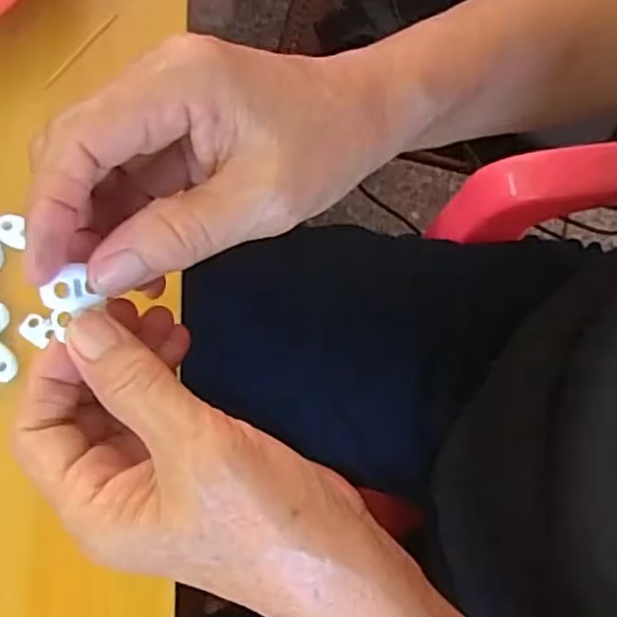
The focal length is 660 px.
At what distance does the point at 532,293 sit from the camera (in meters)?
0.424

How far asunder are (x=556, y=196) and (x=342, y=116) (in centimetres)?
24.1

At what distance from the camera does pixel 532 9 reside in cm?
28.6

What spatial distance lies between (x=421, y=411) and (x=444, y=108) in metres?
0.214

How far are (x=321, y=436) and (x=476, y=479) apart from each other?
0.331 feet

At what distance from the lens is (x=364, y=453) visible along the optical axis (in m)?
0.447

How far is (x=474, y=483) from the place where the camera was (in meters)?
0.407

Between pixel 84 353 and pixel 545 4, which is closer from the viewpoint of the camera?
pixel 84 353

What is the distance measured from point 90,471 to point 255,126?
0.121 m

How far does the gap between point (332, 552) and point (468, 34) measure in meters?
0.198

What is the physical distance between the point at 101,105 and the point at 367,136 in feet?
0.303

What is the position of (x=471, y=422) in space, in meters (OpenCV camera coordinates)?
(0.101, 0.073, 0.422)

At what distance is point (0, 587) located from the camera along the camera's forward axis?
0.270 m

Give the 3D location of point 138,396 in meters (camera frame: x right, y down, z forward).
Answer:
(-0.052, 0.027, 0.195)

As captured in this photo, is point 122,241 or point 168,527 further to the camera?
point 122,241

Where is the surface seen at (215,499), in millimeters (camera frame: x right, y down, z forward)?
(-27, 55, 185)

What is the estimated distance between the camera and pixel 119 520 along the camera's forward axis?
190mm

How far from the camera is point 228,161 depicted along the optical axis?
21.8cm

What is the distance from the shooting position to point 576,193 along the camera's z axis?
426 millimetres

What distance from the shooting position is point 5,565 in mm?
274

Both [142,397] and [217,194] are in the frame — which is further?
[217,194]

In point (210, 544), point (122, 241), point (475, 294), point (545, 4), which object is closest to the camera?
point (210, 544)

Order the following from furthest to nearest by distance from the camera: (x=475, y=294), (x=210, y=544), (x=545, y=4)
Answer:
(x=475, y=294) > (x=545, y=4) > (x=210, y=544)
